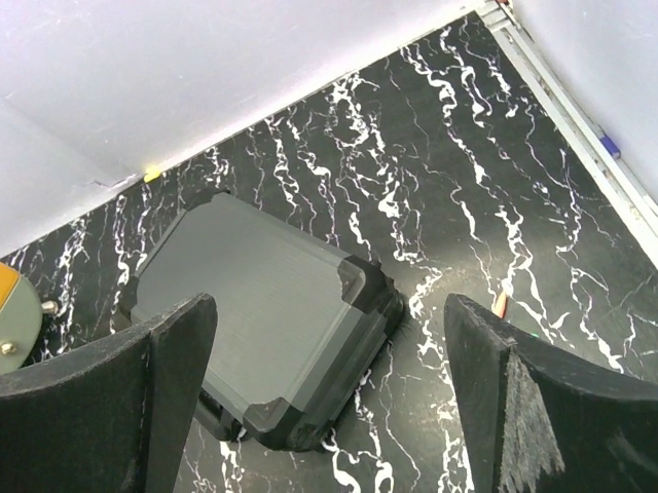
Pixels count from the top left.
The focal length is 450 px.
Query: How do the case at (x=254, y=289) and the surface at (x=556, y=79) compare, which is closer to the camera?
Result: The case at (x=254, y=289)
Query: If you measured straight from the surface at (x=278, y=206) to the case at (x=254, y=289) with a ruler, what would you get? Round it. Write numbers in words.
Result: Twenty-one centimetres
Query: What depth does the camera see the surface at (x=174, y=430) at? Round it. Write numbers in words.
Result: Twelve centimetres
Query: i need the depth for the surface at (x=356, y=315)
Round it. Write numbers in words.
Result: Forty-five centimetres
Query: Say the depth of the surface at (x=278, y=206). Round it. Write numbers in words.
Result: Sixty-nine centimetres
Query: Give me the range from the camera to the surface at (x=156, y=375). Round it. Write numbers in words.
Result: Eleven centimetres
